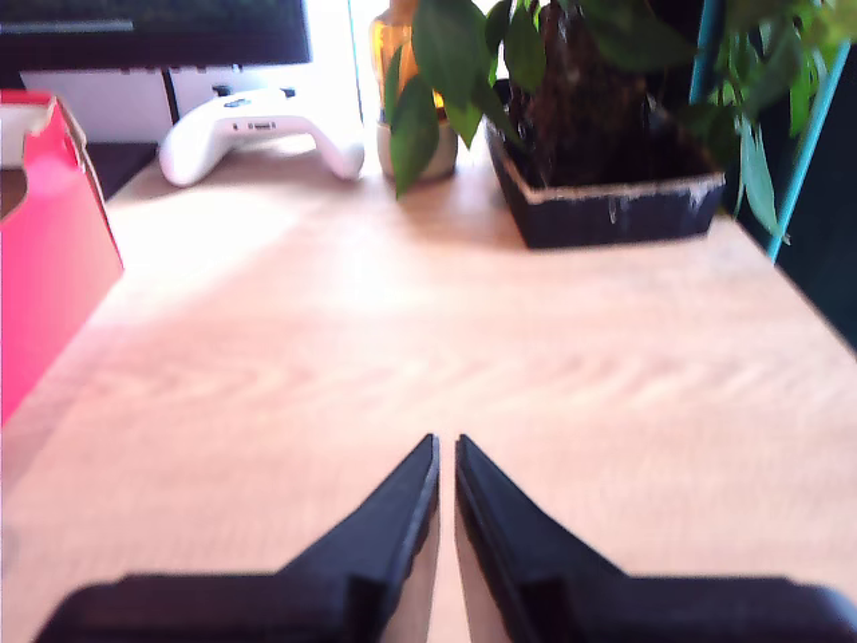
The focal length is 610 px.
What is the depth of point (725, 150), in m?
0.391
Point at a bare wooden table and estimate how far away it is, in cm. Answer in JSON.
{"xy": [403, 348], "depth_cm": 31.2}
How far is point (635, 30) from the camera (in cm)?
32.6
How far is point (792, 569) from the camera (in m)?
0.212
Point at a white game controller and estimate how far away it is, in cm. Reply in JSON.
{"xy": [256, 134], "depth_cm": 48.6}
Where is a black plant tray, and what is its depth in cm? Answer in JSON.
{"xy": [616, 201], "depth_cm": 35.5}
